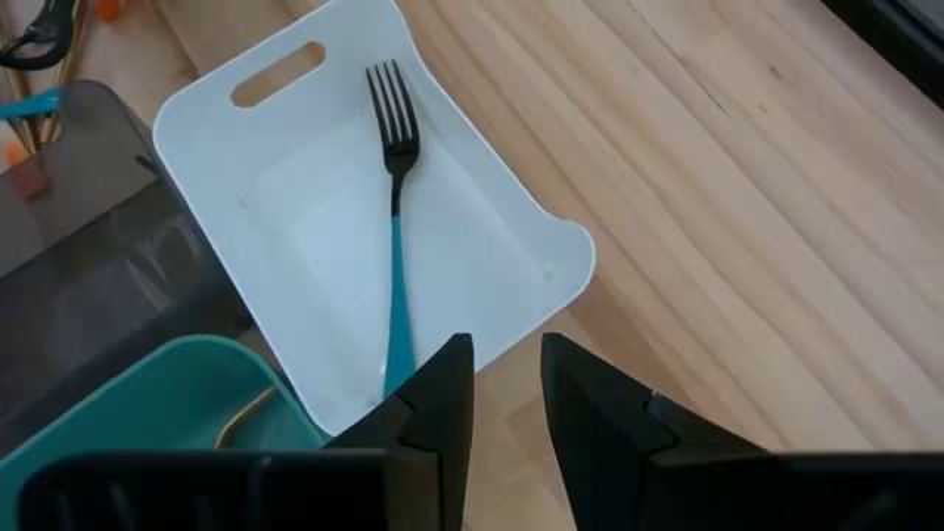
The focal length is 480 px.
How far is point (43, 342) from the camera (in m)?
0.289
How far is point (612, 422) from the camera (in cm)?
6.9
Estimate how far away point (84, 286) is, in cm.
29.8
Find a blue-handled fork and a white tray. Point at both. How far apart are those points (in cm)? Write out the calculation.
Blue-handled fork: at (394, 235), depth: about 29.0 cm
White tray: at (553, 252), depth: about 26.2 cm
Difference across the image: about 9.2 cm
Depth difference = 29.0 - 26.2 = 2.8 cm
Straight-line distance = sqrt(difference across the image^2 + depth difference^2) = sqrt(9.2^2 + 2.8^2) = 9.6 cm
